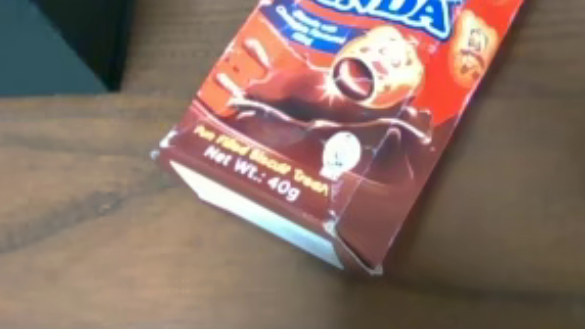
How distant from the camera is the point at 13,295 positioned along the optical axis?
0.726 ft

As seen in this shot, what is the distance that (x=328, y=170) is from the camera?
0.17 meters

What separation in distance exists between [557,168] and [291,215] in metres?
0.09

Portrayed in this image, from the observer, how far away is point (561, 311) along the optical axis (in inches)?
7.51

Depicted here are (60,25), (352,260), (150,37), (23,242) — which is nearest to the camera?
(352,260)

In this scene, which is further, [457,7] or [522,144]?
[522,144]

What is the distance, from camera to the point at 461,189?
21.0cm

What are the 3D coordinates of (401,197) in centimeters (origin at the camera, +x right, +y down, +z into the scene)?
(3.0, 0.9, 17.8)

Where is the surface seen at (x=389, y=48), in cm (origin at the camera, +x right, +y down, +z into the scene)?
(2.7, -3.2, 18.2)

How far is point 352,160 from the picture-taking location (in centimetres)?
17.3

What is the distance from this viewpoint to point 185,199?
0.734 feet

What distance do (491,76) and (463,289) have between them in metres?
0.07

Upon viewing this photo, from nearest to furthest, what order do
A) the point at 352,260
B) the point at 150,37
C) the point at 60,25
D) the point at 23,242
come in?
the point at 352,260 → the point at 60,25 → the point at 23,242 → the point at 150,37

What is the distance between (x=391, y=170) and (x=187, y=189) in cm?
7.9

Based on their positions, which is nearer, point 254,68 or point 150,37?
point 254,68

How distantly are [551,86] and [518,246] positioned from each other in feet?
0.19

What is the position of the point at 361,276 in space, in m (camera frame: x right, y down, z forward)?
(0.022, 0.035, 0.205)

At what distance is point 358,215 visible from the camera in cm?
17.2

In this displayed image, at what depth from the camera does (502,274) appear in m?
0.20

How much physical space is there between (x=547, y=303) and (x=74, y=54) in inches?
6.51

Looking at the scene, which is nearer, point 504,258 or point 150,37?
point 504,258

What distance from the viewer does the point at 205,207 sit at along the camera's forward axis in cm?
22.2

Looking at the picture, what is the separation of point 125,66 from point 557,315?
0.17 meters
